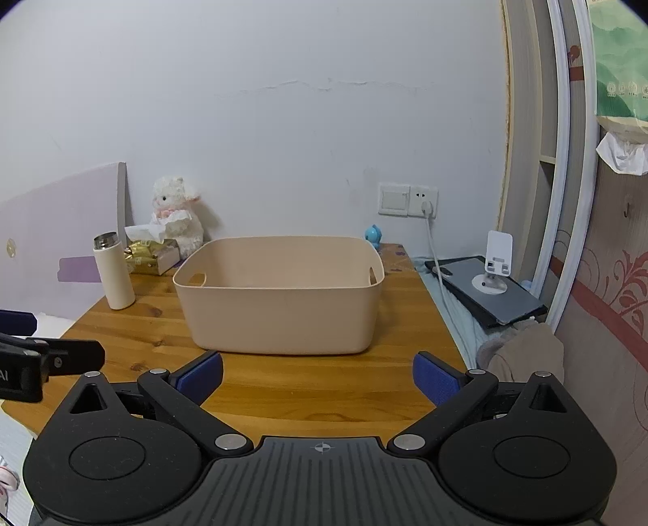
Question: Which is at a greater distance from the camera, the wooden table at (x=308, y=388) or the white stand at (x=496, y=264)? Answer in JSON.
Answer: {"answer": "white stand"}

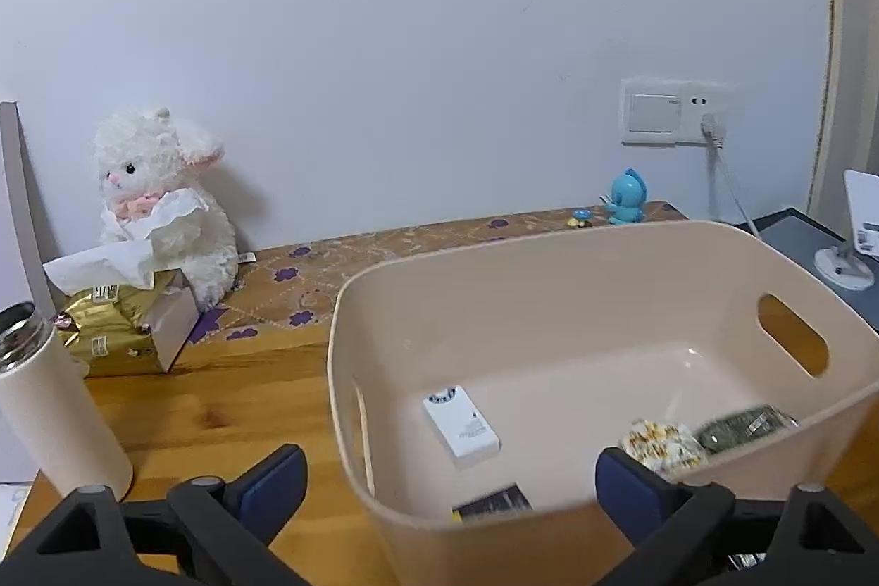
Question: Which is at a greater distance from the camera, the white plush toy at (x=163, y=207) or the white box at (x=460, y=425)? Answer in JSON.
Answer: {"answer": "white plush toy"}

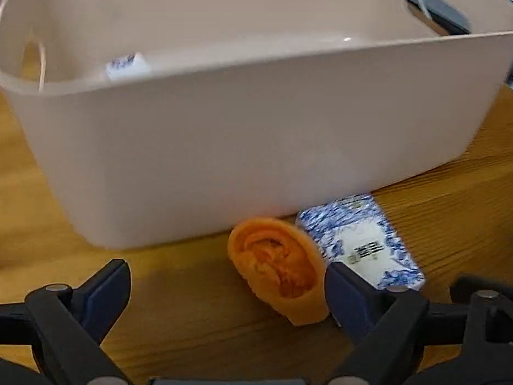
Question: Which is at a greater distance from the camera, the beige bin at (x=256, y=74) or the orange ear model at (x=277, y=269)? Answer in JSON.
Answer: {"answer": "orange ear model"}

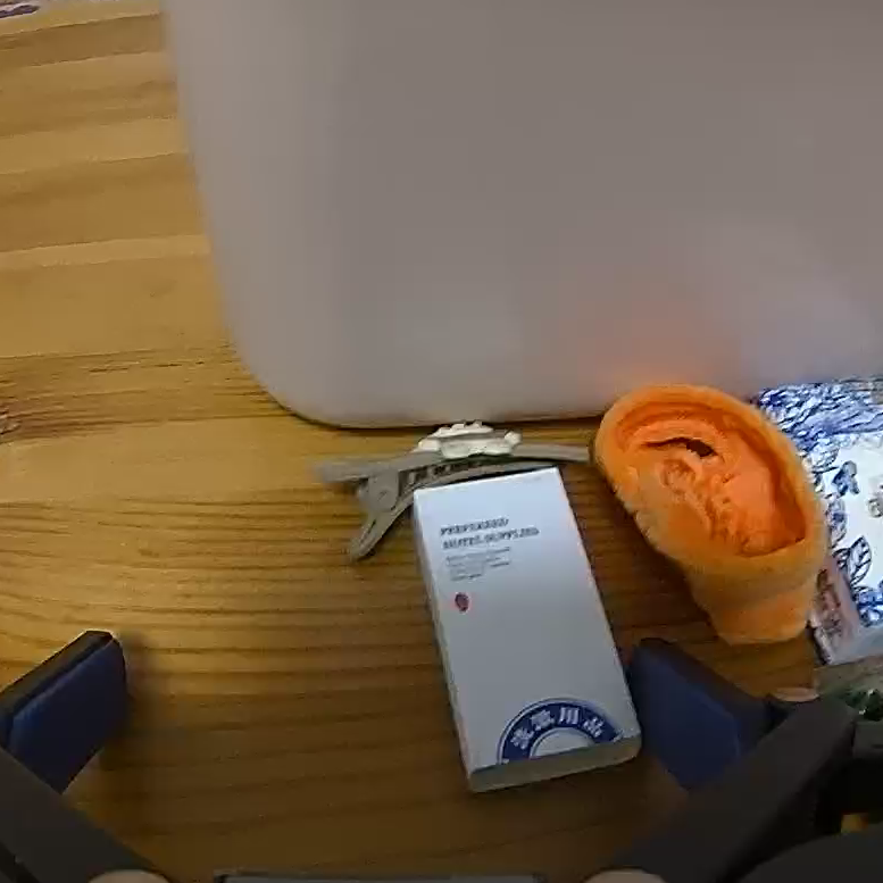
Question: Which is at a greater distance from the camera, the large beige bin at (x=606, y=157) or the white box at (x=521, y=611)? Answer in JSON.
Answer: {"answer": "white box"}

